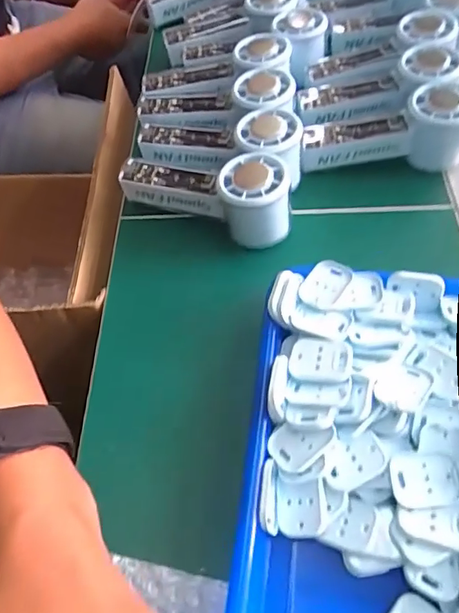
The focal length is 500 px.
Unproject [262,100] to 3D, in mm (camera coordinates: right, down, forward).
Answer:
(29, -181, 438)

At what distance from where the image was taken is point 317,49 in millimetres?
501

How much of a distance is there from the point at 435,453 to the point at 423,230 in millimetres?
225

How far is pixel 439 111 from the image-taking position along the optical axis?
1.366 feet

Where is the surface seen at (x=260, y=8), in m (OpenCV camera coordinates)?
(0.033, -0.319, 0.533)

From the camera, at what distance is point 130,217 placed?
460 millimetres

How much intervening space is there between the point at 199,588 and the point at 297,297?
19.3cm

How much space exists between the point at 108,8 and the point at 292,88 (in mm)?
483

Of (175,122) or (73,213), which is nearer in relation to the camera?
(175,122)

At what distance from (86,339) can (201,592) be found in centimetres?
21.5

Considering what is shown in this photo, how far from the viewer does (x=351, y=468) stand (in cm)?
30.3

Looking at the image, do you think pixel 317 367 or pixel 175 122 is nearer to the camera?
pixel 317 367

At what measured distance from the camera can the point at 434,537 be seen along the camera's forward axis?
278mm

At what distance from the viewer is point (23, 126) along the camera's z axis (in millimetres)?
755

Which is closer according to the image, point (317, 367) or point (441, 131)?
point (317, 367)

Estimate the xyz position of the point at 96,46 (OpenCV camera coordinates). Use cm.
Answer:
(-21.8, -42.4, 81.5)

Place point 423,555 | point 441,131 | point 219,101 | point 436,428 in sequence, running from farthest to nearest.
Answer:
point 219,101 > point 441,131 > point 436,428 > point 423,555

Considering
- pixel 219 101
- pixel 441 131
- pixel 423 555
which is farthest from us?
pixel 219 101

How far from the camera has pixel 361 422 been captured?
30.6 cm

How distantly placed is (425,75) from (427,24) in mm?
90

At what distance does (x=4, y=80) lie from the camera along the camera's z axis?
2.212ft

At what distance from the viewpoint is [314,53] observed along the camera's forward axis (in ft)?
1.64

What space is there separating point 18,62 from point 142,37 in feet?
0.75
